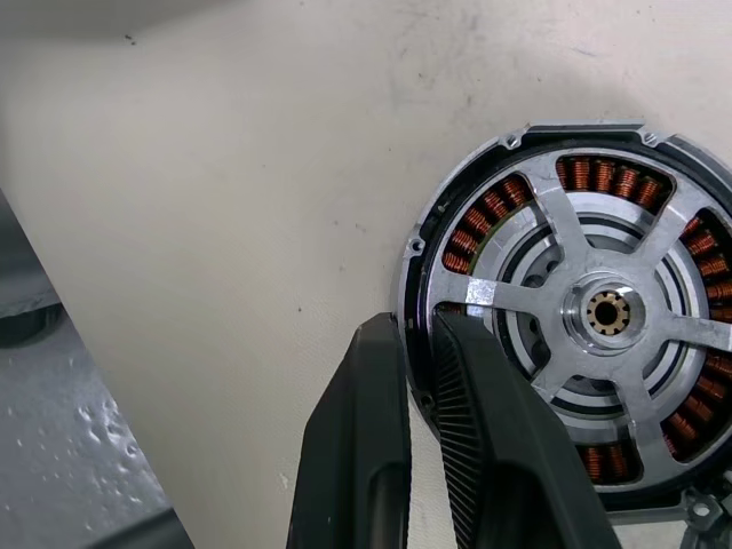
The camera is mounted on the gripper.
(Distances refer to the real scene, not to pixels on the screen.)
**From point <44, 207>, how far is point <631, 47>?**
Around 18.3 centimetres.

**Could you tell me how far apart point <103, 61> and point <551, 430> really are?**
Straight line: 14.9 centimetres.

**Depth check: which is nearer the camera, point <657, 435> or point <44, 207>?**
The nearer one is point <657, 435>.

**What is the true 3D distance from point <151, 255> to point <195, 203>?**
About 1.9 centimetres apart.

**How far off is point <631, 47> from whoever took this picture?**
That's 14.1 centimetres.

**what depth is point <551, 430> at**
Approximately 6.2 centimetres.

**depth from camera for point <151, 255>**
I'd say 12.7 centimetres.

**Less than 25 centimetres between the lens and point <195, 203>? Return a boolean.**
True

